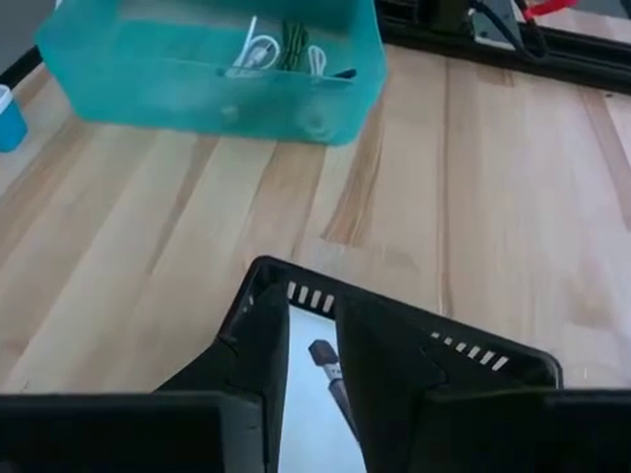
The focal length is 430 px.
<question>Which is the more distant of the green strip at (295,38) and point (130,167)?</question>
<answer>The green strip at (295,38), I'd say.</answer>
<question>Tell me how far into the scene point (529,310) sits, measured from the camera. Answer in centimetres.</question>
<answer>The depth is 29.1 cm.</answer>
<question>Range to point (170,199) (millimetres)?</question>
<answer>Roughly 300 mm.</answer>
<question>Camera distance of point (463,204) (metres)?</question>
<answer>About 0.340 m.</answer>
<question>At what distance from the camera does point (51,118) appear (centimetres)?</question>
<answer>Its depth is about 33.0 cm.</answer>
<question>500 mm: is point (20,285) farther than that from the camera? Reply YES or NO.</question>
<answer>NO.</answer>
